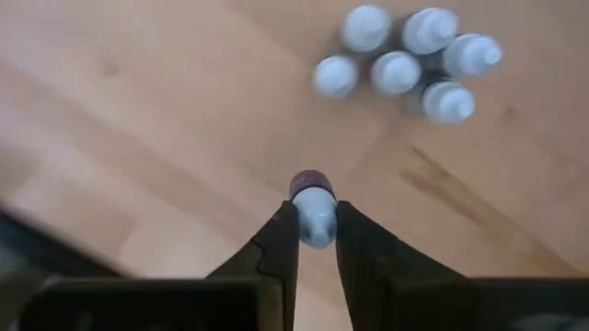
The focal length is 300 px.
Q: Can you tell how far the spot at 85,203 is from the camera?
a) 19 cm
b) 34 cm
A: a
Q: the depth at the spot at 524,199?
a) 39 cm
b) 18 cm
A: b
Q: what's the real distance the spot at 64,235 to the spot at 564,271
a) 33 cm
b) 10 cm
c) 18 cm
A: a
Q: How far do you reckon the spot at 3,120 is from the spot at 85,203?
a) 1 cm
b) 2 cm
c) 6 cm
d) 3 cm
A: c
Q: Please determine how far apart the spot at 10,201 and the spot at 524,199 are.
a) 7 cm
b) 32 cm
c) 20 cm
d) 12 cm
A: b
Q: How much distance separates the camera from the spot at 10,201?
a) 9 cm
b) 5 cm
c) 2 cm
d) 19 cm
A: d
